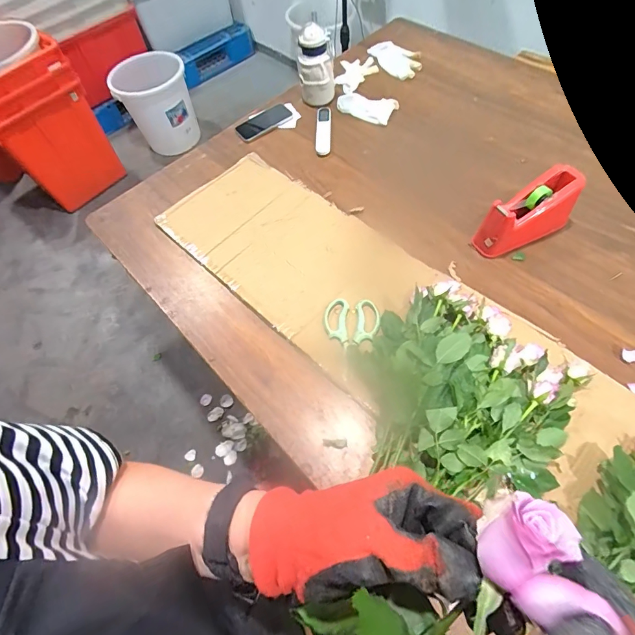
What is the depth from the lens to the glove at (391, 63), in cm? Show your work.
Opposite edges: (367, 49), (420, 70)
Physical size across the view ≈ 20.7 cm
Size in the image = √((420 - 367)² + (70 - 49)²) = 57 px
Focal length ≈ 380 px
Depth = focal length · physical size / size in the image = 380 · 20.7 / 57 = 138.0 cm
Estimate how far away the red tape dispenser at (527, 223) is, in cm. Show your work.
Opposite edges: (472, 245), (585, 177)
Physical size across the view ≈ 27.3 cm
Size in the image = √((585 - 472)² + (245 - 177)²) = 132 px
Depth = focal length · physical size / size in the image = 380 · 27.3 / 132 = 78.6 cm
